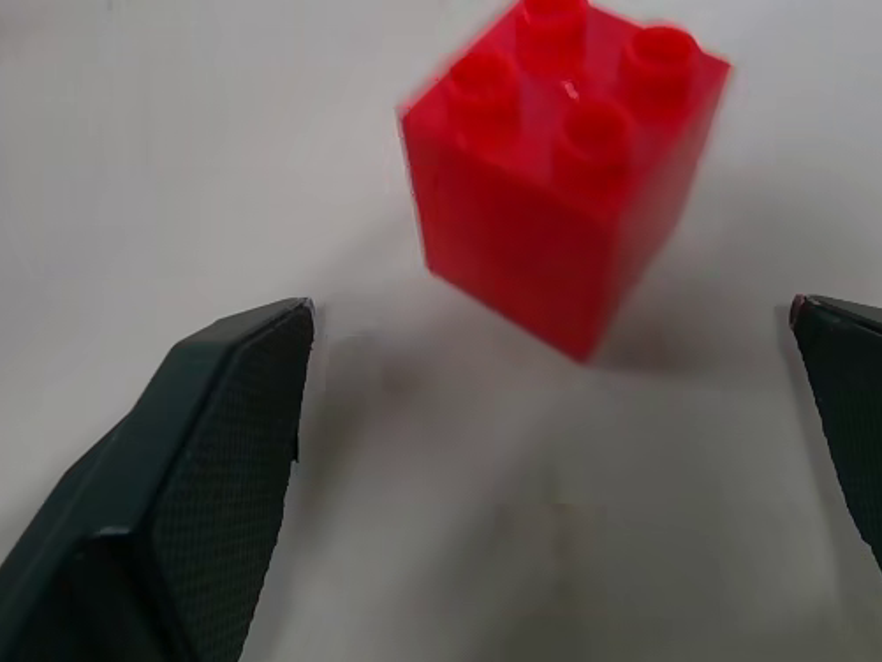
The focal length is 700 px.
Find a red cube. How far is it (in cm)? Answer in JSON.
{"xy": [560, 189], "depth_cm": 8.0}
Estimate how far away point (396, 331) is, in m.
0.107
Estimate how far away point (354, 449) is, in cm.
9.7
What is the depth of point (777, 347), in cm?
10.4
